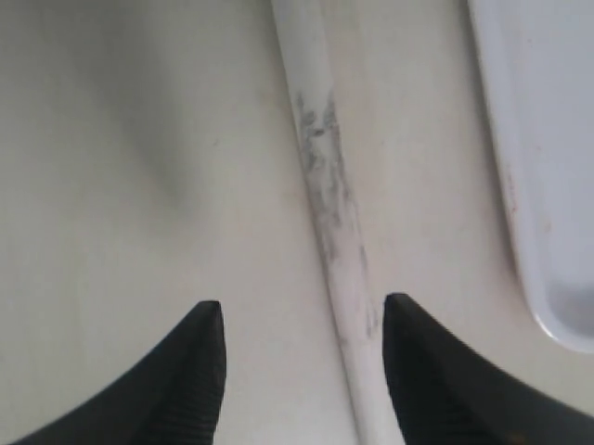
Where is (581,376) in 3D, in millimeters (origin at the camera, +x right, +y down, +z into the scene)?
(114, 69, 183)

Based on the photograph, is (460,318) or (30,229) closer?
(30,229)

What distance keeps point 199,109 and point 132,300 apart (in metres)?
0.066

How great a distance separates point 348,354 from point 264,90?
9.7 centimetres

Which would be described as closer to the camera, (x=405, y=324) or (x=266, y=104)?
(x=405, y=324)

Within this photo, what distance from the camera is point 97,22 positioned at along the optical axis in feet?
0.448

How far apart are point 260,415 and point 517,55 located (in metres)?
0.154

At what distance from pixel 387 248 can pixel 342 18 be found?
0.260 ft

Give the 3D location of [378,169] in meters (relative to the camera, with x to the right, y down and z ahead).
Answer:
(0.028, -0.012, 0.158)

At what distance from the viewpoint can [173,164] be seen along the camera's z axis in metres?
0.146

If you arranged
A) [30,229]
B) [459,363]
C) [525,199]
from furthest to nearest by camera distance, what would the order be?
[525,199]
[30,229]
[459,363]

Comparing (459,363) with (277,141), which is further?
(277,141)

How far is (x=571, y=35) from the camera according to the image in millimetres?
158

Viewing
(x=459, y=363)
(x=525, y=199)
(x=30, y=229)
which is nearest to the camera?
(x=459, y=363)

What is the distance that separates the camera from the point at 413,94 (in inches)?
6.09

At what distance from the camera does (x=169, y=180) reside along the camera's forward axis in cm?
14.7

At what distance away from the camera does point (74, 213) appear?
0.144m

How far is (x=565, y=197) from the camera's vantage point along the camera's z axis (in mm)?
168

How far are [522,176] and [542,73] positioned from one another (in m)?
0.036

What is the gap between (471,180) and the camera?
0.531 ft

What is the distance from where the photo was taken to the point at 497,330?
174 mm

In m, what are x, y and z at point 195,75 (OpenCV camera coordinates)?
(-0.031, -0.040, 0.144)

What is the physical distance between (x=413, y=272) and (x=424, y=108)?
58mm
